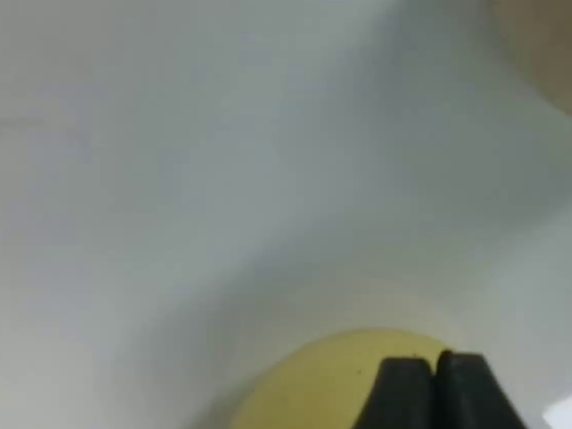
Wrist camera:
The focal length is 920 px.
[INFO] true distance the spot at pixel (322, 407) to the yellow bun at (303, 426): 5 mm.
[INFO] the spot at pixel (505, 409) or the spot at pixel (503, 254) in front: The spot at pixel (505, 409).
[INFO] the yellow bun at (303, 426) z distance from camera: 159 mm.
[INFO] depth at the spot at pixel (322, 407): 160 mm.
